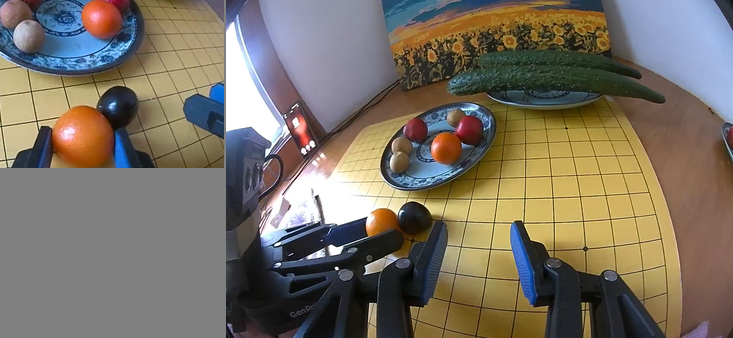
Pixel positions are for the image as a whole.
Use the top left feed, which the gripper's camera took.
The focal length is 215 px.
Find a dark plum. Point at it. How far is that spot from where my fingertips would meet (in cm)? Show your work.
Where the fingertips would meet: at (80, 133), depth: about 13.1 cm
Dark plum: at (118, 106), depth: about 12.4 cm
Forward = object depth - fingertip depth = 12.4 - 13.1 = -0.7 cm
Right of the fingertips: about 2.2 cm
Down from the fingertips: about -1.8 cm
Straight-line distance = sqrt(forward^2 + right^2 + down^2) = sqrt((-0.7)^2 + 2.2^2 + (-1.8)^2) = 2.9 cm
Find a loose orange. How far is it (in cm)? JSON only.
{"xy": [83, 137], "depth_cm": 10.5}
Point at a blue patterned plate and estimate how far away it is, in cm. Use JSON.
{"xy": [125, 48], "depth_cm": 16.9}
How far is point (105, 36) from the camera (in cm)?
16.8
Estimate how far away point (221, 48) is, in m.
0.222
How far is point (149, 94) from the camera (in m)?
0.163
